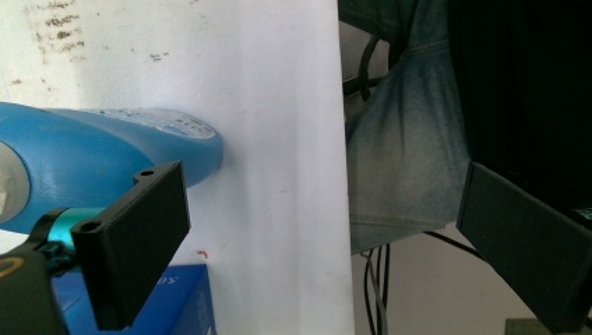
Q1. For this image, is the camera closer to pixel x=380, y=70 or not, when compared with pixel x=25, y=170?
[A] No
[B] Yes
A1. [A] No

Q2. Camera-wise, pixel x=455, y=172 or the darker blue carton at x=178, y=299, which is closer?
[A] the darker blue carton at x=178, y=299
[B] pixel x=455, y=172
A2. [A] the darker blue carton at x=178, y=299

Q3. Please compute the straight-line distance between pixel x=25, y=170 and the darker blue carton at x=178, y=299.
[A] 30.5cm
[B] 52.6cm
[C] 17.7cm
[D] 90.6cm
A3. [C] 17.7cm

